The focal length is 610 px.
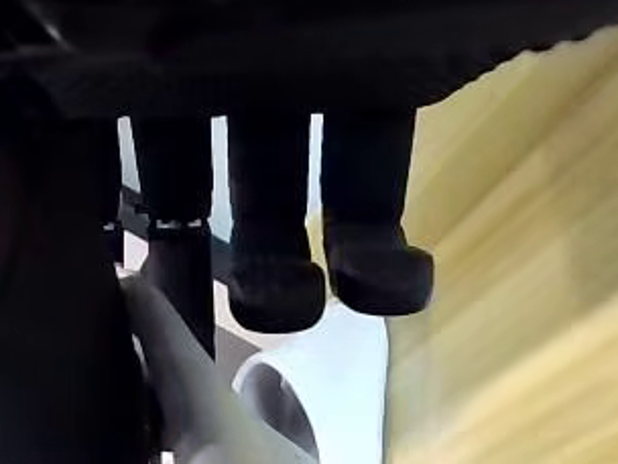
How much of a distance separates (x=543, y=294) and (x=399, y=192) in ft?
0.652

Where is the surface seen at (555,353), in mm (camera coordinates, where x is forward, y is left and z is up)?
(274, -100, -51)

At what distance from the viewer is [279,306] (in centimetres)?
12.7

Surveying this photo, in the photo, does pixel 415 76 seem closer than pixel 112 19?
No

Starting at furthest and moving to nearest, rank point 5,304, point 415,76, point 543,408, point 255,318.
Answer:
point 543,408, point 255,318, point 415,76, point 5,304

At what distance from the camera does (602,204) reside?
310 mm

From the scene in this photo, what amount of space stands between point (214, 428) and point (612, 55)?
29.1 cm

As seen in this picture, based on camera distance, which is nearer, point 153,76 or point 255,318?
point 153,76

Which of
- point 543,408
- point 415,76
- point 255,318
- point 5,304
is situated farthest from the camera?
point 543,408

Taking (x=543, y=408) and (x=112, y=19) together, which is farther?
(x=543, y=408)

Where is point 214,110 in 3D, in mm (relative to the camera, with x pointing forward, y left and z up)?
(65, 10, 13)

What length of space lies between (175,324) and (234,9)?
0.053 metres

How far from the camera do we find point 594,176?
0.331 m

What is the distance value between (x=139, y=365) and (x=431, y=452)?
0.248 m

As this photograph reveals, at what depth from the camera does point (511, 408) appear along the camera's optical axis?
0.901 feet

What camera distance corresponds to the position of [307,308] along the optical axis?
130 mm

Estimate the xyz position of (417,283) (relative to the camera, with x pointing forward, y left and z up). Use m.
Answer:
(0.126, -0.021, -0.010)

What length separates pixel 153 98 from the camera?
0.201ft

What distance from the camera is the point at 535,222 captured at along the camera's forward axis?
0.350 m

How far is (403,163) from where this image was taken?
0.127 meters

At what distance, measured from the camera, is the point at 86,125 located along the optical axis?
0.205 ft

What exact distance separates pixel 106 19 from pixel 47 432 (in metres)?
0.040
